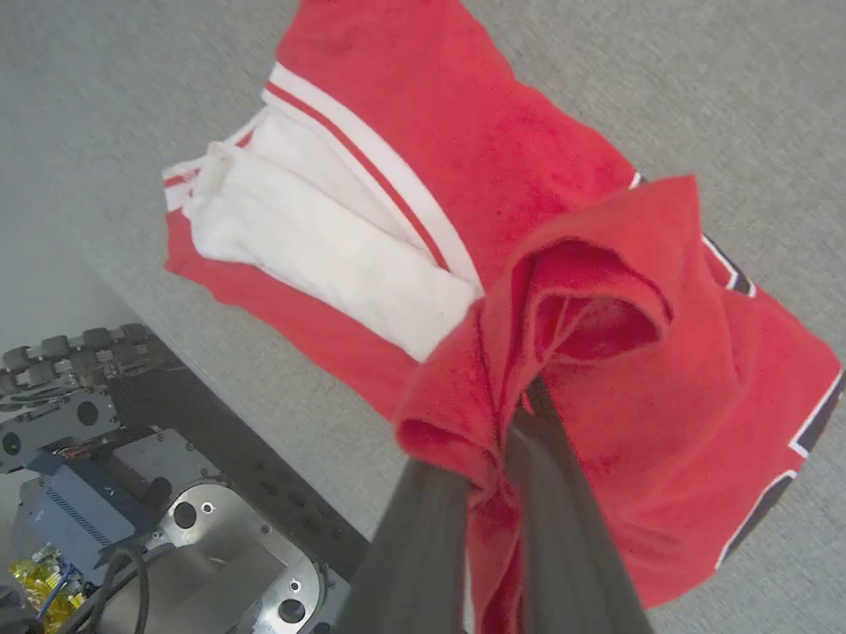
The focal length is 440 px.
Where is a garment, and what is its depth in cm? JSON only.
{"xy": [404, 155], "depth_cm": 16.9}
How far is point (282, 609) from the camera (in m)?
0.423
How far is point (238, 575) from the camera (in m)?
0.402
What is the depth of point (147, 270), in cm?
21.7
